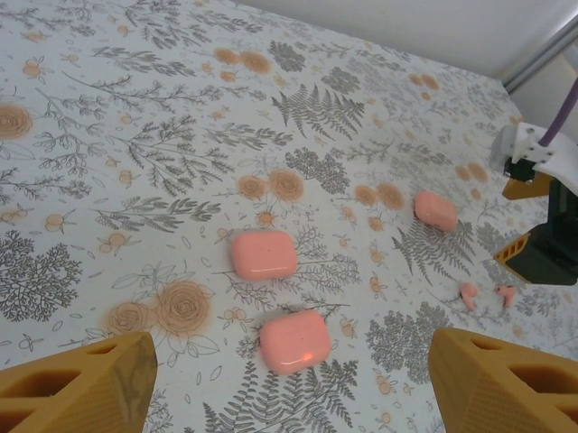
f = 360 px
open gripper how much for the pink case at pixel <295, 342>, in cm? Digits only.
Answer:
5.9
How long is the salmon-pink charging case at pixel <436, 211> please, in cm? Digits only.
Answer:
6.1
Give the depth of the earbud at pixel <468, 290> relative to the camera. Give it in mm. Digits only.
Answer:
415
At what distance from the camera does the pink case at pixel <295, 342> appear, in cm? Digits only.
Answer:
28.9
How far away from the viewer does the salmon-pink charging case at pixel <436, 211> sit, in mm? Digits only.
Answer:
443
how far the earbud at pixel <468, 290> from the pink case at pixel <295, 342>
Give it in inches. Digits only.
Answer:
9.5
